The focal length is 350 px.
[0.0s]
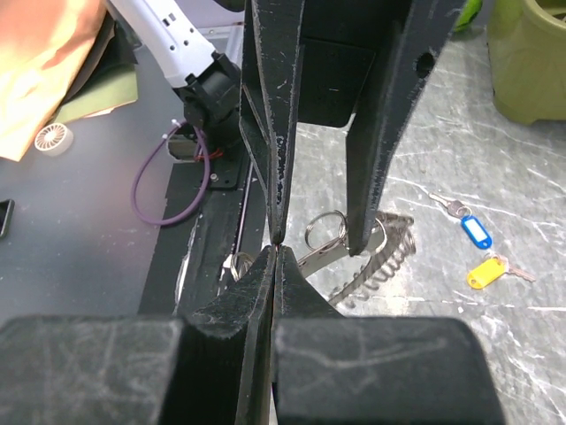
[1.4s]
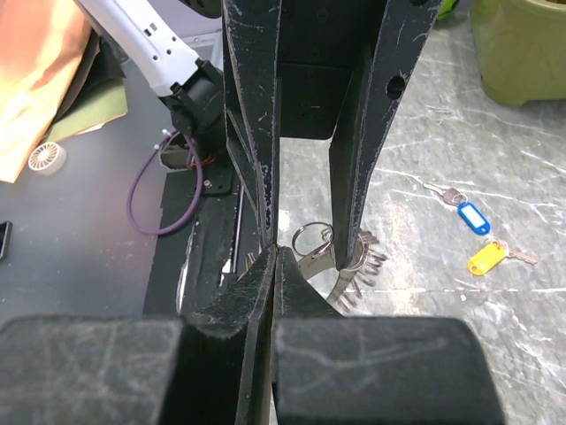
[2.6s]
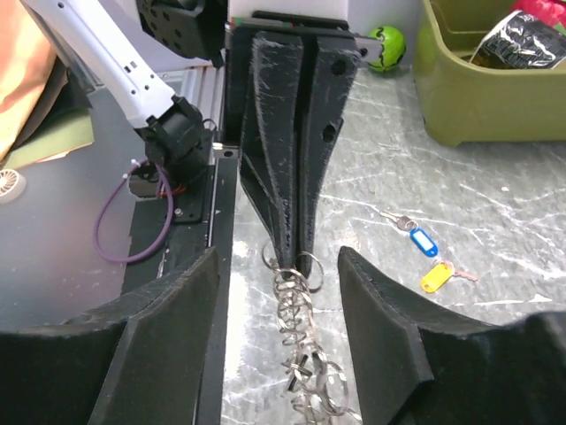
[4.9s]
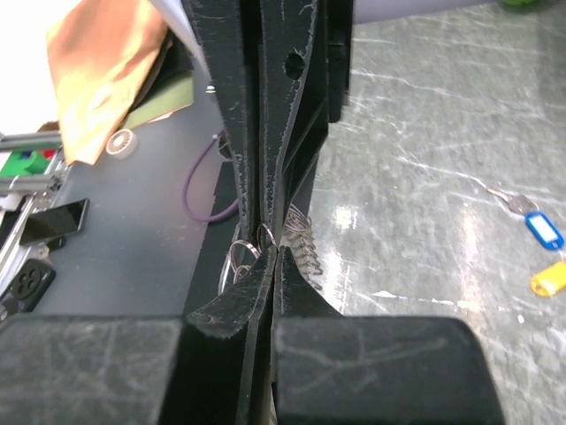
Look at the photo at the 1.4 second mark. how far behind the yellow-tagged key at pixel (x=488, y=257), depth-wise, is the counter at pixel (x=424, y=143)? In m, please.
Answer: roughly 0.093 m
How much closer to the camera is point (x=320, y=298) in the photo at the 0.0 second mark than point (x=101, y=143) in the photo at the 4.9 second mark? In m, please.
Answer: 0.609 m
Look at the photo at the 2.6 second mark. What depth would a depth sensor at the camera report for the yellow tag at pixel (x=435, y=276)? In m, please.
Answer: roughly 0.476 m
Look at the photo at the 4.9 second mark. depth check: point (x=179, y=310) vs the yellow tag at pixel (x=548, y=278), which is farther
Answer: point (x=179, y=310)
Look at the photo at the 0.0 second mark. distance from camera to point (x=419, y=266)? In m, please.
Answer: roughly 0.444 m
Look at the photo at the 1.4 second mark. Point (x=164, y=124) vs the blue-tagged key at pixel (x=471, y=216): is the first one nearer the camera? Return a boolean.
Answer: false
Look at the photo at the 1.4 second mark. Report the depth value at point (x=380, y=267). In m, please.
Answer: roughly 0.442 m
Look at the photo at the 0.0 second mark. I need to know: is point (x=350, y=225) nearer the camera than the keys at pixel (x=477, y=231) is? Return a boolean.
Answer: true
